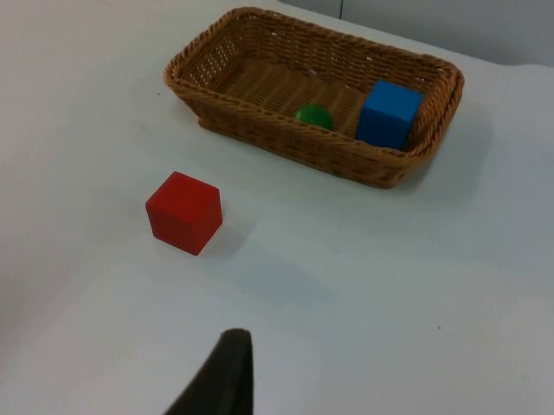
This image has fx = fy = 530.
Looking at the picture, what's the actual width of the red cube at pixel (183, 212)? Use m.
Something like 0.071 meters.
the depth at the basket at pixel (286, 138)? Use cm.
About 53.8 centimeters from the camera.
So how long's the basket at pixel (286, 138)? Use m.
That's around 0.296 meters.
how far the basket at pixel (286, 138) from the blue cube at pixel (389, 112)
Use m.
About 0.104 meters, straight-line.
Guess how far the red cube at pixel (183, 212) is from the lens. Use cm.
Estimated at 45.2 centimeters.
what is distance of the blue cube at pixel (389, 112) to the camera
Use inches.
Somewhere near 20.4 inches.
